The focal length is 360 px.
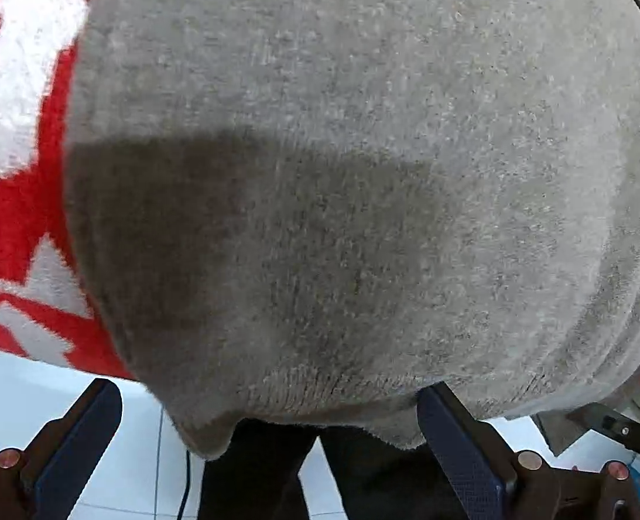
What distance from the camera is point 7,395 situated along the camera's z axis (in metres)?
0.462

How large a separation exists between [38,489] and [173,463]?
0.628 metres

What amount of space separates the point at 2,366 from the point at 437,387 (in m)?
0.768

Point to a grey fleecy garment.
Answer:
[353, 125]

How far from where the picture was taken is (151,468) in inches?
20.81

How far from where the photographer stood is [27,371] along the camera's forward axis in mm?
500

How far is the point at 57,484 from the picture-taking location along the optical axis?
0.178 ft

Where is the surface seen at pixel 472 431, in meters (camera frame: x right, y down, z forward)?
(0.042, 0.044, 0.082)

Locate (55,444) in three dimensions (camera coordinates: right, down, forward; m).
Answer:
(-0.062, 0.044, 0.061)

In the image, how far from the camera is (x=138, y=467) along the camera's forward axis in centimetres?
52.1

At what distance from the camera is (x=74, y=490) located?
0.200 ft

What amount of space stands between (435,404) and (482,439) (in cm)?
2.3

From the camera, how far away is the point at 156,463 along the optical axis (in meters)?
0.533

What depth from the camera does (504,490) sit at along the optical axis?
6.0cm
